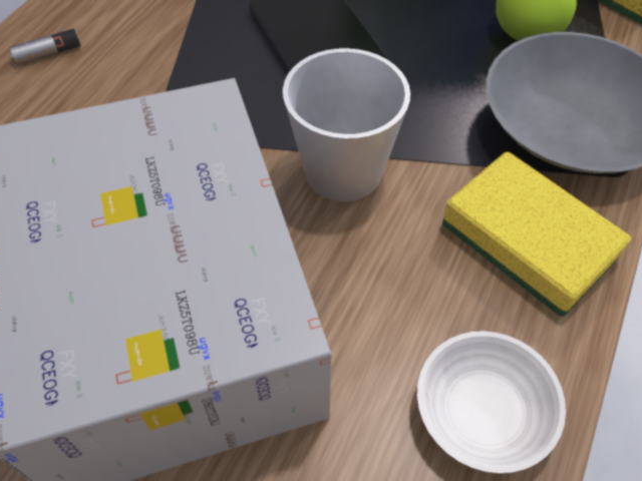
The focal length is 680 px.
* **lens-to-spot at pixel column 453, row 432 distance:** 36.8 centimetres
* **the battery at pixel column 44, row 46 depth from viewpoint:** 53.4 centimetres
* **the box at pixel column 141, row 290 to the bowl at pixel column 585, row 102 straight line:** 36.3 centimetres
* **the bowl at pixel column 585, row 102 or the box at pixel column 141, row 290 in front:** the box
